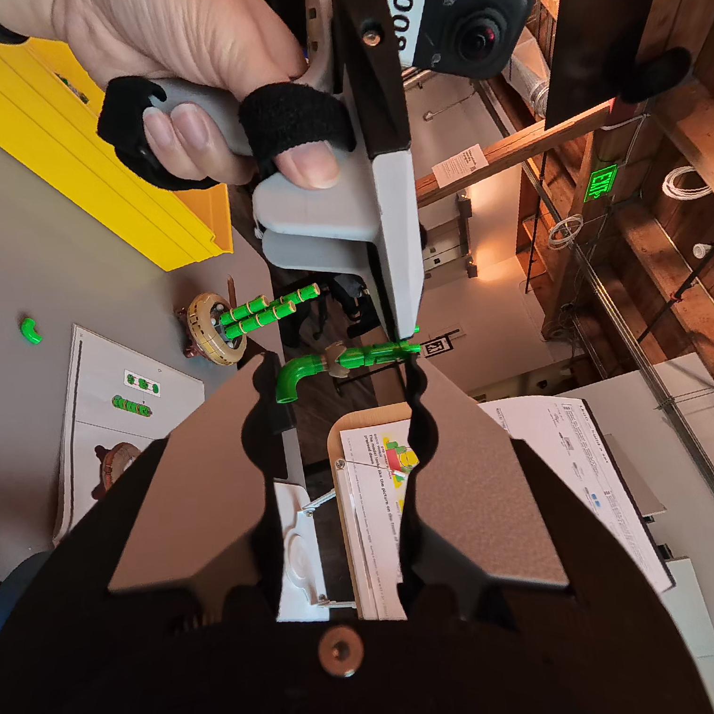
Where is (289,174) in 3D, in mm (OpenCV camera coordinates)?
(-25, -65, 142)

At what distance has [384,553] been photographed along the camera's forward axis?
1.472 ft

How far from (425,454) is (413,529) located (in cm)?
2.9

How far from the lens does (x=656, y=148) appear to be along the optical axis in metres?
3.728

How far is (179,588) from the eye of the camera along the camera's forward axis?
0.190ft

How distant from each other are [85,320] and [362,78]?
36.1cm

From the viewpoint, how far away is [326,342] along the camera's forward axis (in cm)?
382.7

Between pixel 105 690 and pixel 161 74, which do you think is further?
pixel 161 74

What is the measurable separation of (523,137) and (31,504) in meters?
4.049

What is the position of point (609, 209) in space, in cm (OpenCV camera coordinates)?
(272.1, -156.7, 434.7)

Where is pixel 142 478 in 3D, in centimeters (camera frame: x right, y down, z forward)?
(-4.6, 2.6, 7.8)

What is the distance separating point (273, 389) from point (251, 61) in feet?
0.367

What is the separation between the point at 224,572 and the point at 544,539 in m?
0.057

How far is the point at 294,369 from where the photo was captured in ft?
0.466

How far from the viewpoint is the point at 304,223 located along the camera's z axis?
0.471 ft

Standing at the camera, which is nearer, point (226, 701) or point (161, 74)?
point (226, 701)

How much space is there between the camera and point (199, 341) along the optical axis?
47.7 cm

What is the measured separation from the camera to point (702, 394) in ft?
12.942

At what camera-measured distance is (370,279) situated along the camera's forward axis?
0.170m

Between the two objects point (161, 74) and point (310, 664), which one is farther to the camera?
point (161, 74)

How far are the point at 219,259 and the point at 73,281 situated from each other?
1.098ft
